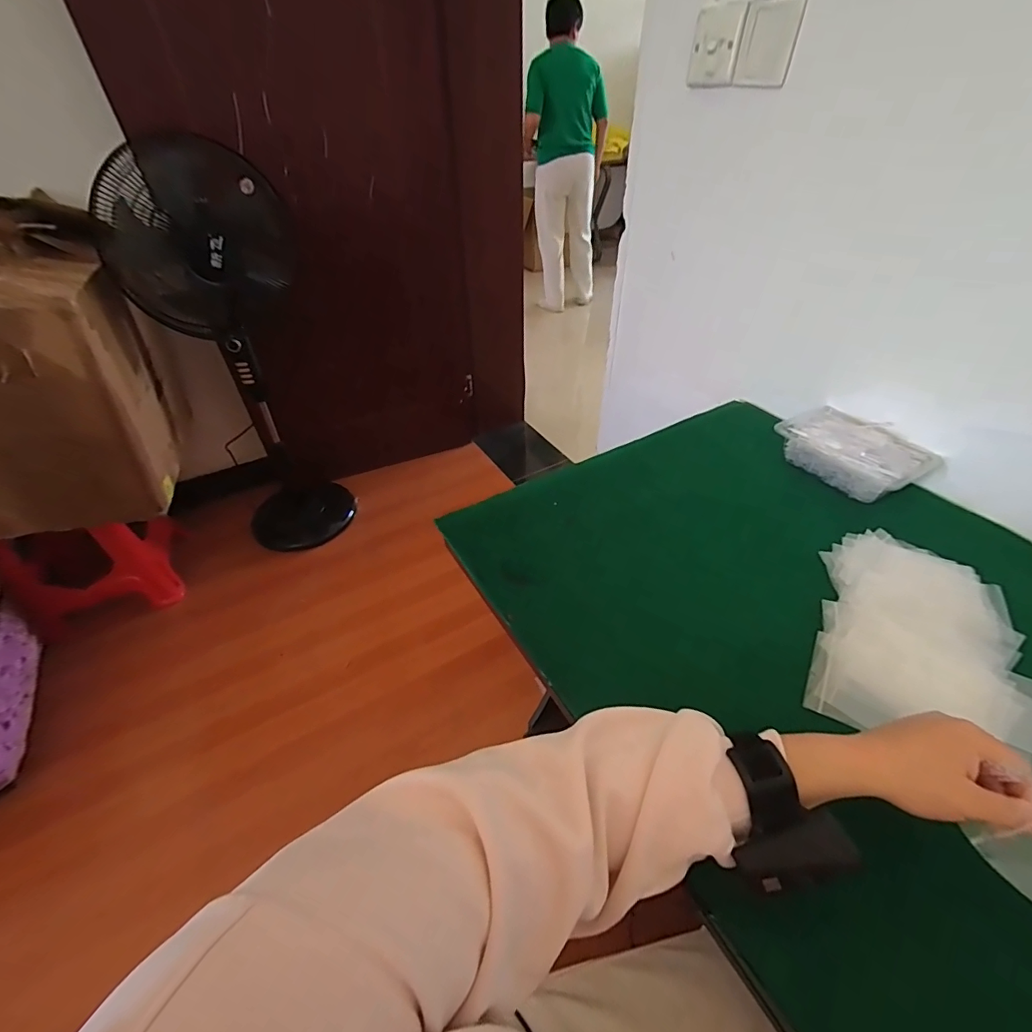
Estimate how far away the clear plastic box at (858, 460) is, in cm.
69.2
